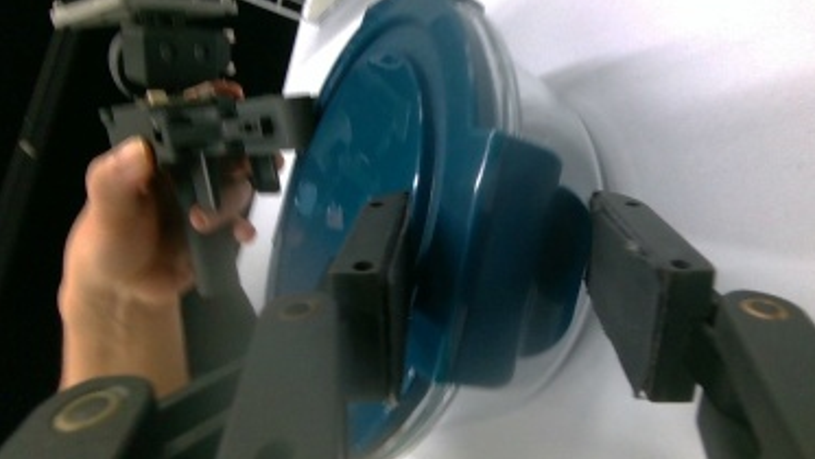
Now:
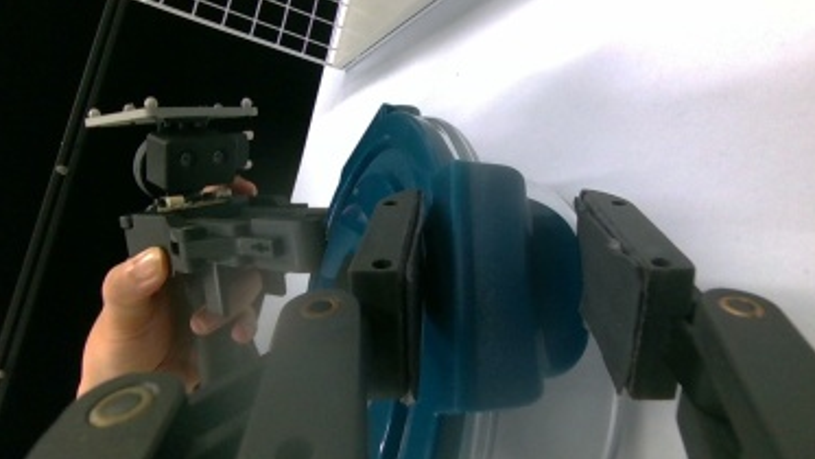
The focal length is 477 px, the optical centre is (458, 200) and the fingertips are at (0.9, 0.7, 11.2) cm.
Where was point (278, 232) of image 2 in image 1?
[266, 111]
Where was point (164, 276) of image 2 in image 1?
[150, 171]
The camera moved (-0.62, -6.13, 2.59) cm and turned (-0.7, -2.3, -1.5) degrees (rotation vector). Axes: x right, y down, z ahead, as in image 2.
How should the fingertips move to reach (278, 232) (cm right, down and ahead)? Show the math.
Match in image 1: (266, 111)
Lens distortion: small
Corrected for the turn = (266, 111) rotated by (0.7, 2.3, 1.5) degrees = (290, 102)
Shift in y = 102 − 232 = -130 px
Pixels from centre = 102 − 200 = -98 px
Depth = (focal length × move down − pixels from centre × move ahead) ÷ shift = (477 × (-6.13) − (-98) × 2.59) ÷ (-130) = (-2924.01 − (-253.82)) ÷ (-130) = -2670.19 ÷ (-130) = 20.5 cm
Right of the camera = (x − centre x) × depth ÷ focal length = (278 − 458) × 20.5 ÷ 477 = -7.7 cm
Down from the camera = (y − centre y) × depth ÷ focal length = (232 − 200) × 20.5 ÷ 477 = 1.4 cm
From the fingertips = (right, down, depth) − fingertips = (-7.7, 1.4, 20.5) − (0.9, 0.7, 11.2) = (-8.6, 0.7, 9.3) cm
Between the fingers? no
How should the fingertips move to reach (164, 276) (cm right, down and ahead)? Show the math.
Match in image 1: (150, 171)
Lens distortion: small
Corrected for the turn = (150, 171) rotated by (0.7, 2.3, 1.5) degrees = (177, 158)
Shift in y = 158 − 276 = -118 px
Pixels from centre = 158 − 200 = -42 px
Depth = (focal length × move down − pixels from centre × move ahead) ÷ shift = (477 × (-6.13) − (-42) × 2.59) ÷ (-118) = (-2924.01 − (-108.78)) ÷ (-118) = -2815.23 ÷ (-118) = 23.9 cm
Right of the camera = (x − centre x) × depth ÷ focal length = (164 − 458) × 23.9 ÷ 477 = -14.7 cm
Down from the camera = (y − centre y) × depth ÷ focal length = (276 − 200) × 23.9 ÷ 477 = 3.8 cm
From the fingertips = (right, down, depth) − fingertips = (-14.7, 3.8, 23.9) − (0.9, 0.7, 11.2) = (-15.6, 3.1, 12.7) cm
Between the fingers? no
